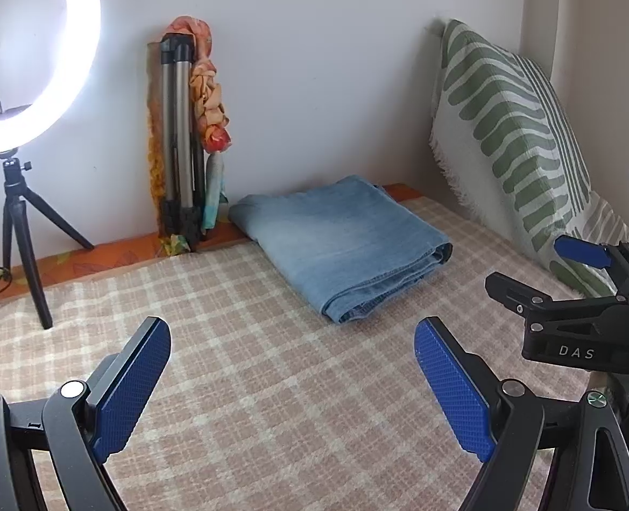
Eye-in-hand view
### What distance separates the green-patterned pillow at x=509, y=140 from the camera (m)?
0.565

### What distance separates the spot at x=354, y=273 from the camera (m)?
0.404

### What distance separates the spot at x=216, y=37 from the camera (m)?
0.370

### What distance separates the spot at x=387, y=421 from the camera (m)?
0.287

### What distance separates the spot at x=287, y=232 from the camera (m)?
0.461

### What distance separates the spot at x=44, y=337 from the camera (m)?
0.290

